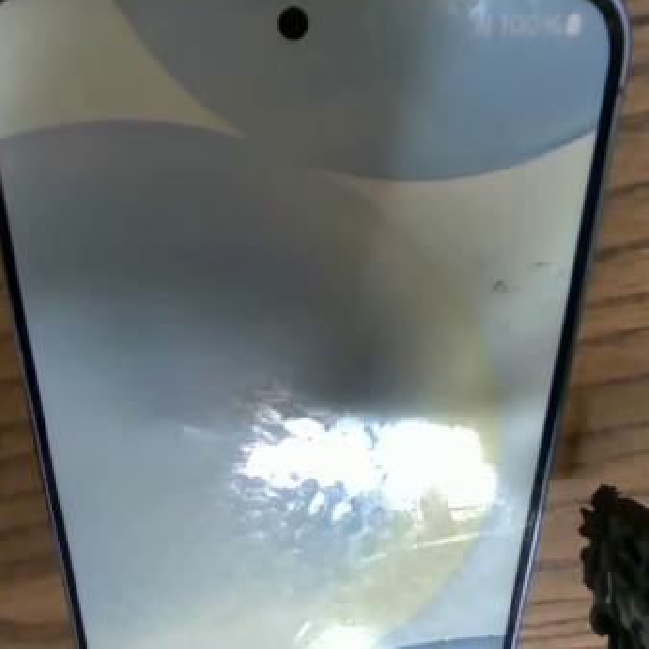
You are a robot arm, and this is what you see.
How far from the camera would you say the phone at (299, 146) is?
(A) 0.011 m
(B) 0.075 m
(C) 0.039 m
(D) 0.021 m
(B) 0.075 m

